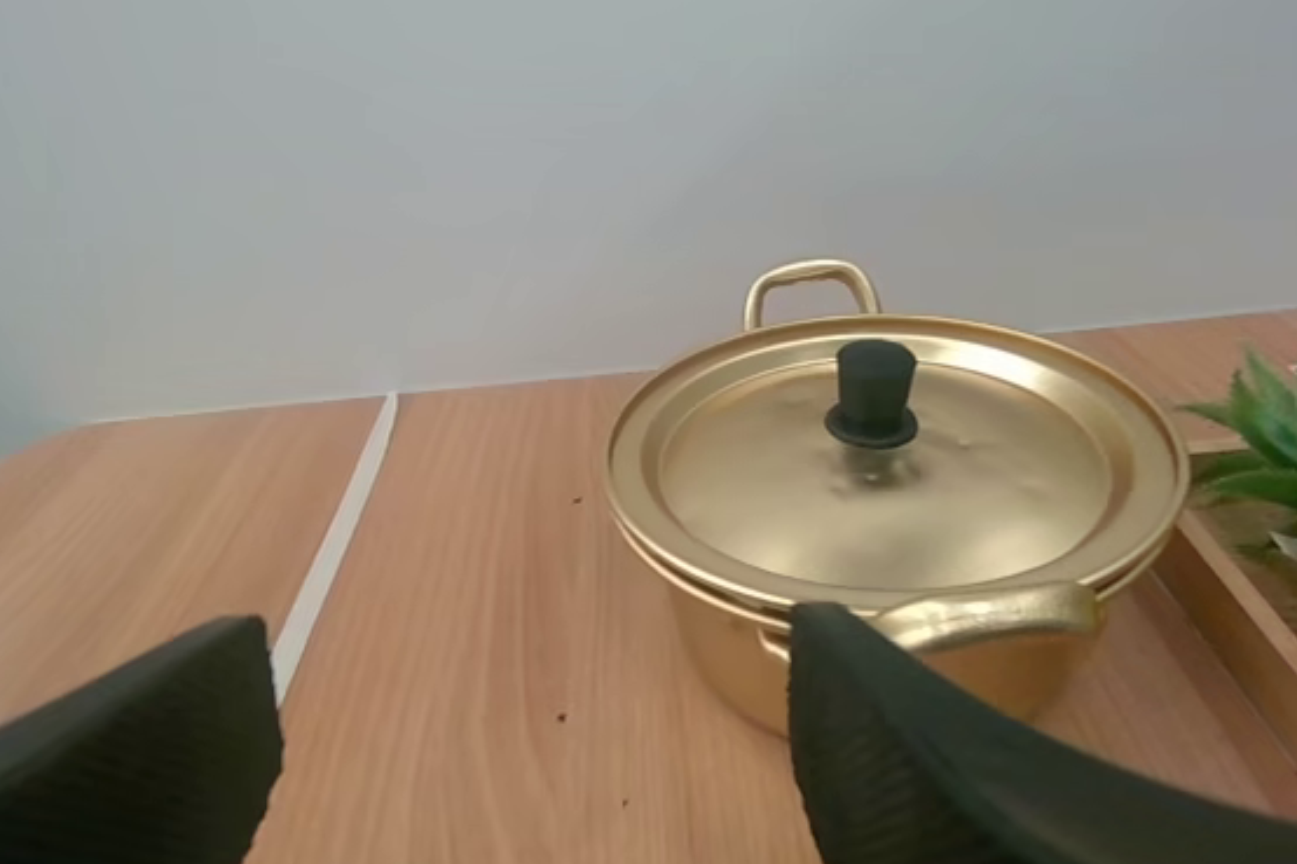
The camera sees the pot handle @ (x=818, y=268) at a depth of 35.9 cm.
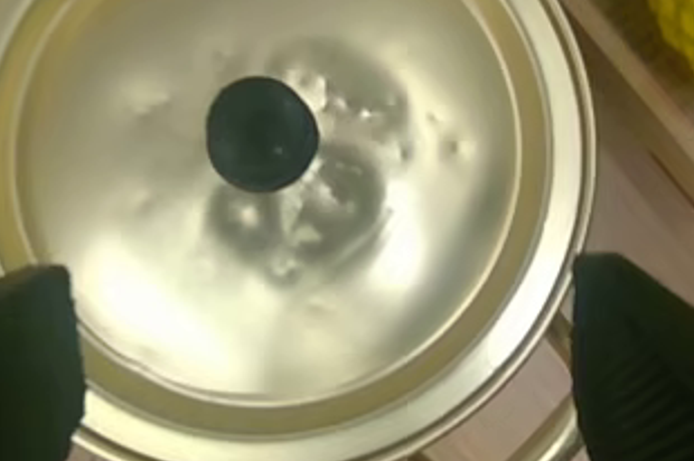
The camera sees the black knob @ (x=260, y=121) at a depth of 19.9 cm.
